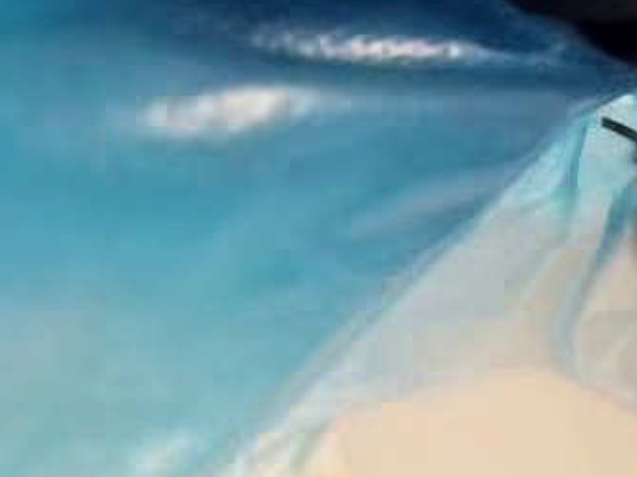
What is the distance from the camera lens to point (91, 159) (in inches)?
5.54

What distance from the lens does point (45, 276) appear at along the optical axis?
154mm

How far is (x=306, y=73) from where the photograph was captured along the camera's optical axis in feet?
0.44

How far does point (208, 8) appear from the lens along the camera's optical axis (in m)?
0.13

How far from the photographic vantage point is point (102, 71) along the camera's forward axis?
13.5cm

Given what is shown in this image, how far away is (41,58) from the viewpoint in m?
0.13

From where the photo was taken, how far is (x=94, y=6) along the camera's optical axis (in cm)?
13.2

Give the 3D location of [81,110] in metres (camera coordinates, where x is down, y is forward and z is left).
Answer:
(-0.030, 0.137, 0.055)

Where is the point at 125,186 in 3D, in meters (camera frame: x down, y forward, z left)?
(-0.013, 0.144, 0.046)

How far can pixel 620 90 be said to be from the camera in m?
0.12

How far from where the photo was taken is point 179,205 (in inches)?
5.71
